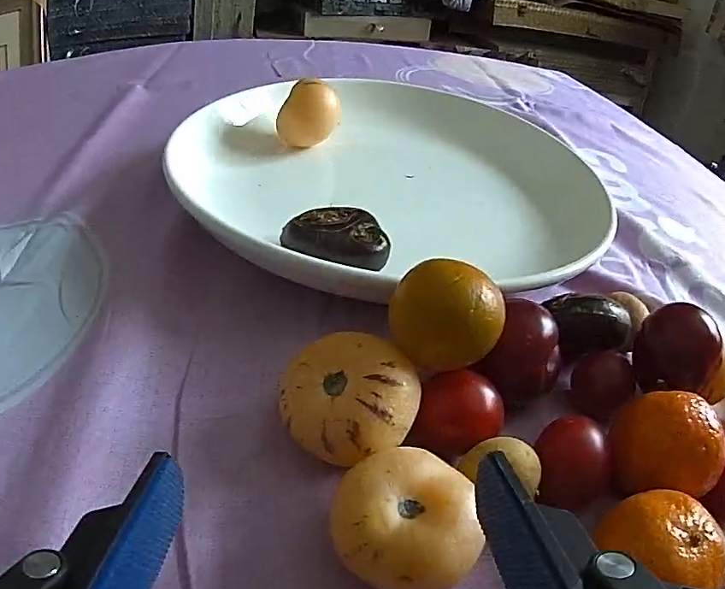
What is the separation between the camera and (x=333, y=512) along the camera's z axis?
135 millimetres

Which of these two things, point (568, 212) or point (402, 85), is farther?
point (402, 85)

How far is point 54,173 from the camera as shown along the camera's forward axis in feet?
1.029

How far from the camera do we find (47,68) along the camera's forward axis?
53.0cm

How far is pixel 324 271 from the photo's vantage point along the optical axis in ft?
0.657

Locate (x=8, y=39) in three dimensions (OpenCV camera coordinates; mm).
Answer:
(-847, -641, 964)

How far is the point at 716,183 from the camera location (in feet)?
1.491

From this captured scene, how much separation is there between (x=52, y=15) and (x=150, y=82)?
966 mm

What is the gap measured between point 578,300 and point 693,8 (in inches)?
67.16

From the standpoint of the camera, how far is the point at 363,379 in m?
0.158

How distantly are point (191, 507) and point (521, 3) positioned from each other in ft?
4.675

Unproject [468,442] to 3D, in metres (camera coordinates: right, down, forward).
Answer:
(0.035, 0.048, 0.166)

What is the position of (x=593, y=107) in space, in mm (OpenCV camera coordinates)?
(281, -228, 569)

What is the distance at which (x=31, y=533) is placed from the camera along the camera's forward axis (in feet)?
0.432

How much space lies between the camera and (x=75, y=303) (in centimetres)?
21.7

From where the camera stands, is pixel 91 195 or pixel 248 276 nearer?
pixel 248 276

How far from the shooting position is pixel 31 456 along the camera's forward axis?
0.153 metres

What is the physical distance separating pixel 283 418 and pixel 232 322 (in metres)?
0.065

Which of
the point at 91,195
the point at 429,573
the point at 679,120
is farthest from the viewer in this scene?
the point at 679,120

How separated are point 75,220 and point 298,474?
20.5 cm

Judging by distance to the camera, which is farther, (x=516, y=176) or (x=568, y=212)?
(x=516, y=176)

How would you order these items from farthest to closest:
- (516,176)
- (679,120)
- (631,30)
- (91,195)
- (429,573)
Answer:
1. (679,120)
2. (631,30)
3. (516,176)
4. (91,195)
5. (429,573)

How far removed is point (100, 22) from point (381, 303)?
1328mm
